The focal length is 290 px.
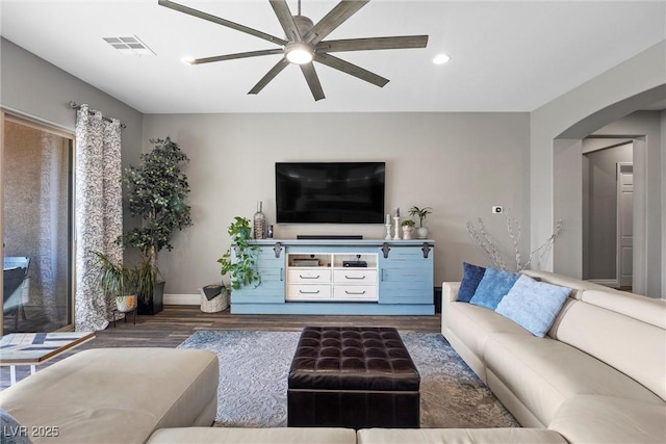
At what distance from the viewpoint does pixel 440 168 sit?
414cm

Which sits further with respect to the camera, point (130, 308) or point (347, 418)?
point (130, 308)

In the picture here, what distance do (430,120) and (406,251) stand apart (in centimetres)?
195

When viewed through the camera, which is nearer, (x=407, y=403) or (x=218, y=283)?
(x=407, y=403)

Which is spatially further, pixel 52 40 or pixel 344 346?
pixel 52 40

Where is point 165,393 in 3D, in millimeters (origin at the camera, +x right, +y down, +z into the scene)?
(-739, 760, 1268)

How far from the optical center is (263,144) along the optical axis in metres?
4.18

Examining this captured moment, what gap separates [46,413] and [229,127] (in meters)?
3.77

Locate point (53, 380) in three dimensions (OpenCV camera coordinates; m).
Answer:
(-1.28, 0.72, 1.31)

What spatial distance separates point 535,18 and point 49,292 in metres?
5.11

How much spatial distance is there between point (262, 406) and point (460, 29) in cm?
315

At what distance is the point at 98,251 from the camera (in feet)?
10.7

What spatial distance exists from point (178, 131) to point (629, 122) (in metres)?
6.35

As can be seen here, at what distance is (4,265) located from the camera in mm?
2543

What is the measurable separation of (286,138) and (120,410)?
3.62 meters

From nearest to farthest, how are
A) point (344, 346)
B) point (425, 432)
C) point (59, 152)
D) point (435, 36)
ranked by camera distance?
point (425, 432)
point (344, 346)
point (435, 36)
point (59, 152)

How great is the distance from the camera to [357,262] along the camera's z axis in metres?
3.89

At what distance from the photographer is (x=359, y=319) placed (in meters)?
3.55

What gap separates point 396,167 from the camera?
13.6 ft

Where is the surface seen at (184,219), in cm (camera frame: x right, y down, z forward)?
(-204, -3, 394)

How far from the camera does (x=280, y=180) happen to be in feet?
13.4

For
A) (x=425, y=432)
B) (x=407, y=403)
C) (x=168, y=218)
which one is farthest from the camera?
(x=168, y=218)

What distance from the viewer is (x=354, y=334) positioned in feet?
6.79
